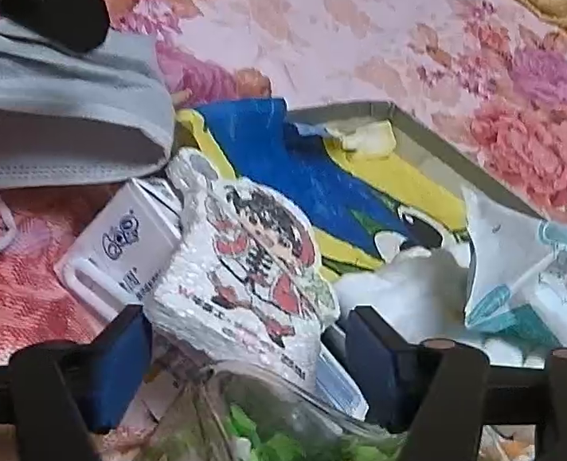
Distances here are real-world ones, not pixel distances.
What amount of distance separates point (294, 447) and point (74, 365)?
7.2 cm

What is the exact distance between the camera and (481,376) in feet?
0.280

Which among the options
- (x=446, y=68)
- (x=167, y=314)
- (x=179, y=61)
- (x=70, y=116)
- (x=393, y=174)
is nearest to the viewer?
(x=167, y=314)

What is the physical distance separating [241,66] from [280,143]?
3.35 inches

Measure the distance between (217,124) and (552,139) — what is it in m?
0.416

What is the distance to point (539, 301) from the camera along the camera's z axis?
0.671ft

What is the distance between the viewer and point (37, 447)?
0.209ft

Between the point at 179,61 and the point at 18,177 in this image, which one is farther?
the point at 179,61

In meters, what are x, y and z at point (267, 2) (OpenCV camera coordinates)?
(-0.013, -0.196, 0.486)

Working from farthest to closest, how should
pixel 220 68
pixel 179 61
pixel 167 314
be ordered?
pixel 220 68, pixel 179 61, pixel 167 314

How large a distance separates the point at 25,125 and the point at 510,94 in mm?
542

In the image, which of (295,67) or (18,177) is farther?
(295,67)

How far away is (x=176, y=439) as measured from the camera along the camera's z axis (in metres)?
0.147

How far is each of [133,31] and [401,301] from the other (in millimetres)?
233

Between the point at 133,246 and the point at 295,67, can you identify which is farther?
the point at 295,67

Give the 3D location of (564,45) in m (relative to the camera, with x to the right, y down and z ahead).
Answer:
(0.365, -0.229, 0.675)

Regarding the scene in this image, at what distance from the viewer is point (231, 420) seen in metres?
0.140

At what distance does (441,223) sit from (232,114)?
0.173m

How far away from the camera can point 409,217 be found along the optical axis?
382mm

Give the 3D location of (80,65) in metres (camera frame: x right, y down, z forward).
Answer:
(-0.074, -0.059, 0.201)

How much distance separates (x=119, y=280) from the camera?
7.69 inches

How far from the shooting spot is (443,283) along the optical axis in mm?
245

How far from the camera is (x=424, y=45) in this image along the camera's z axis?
59.8 cm
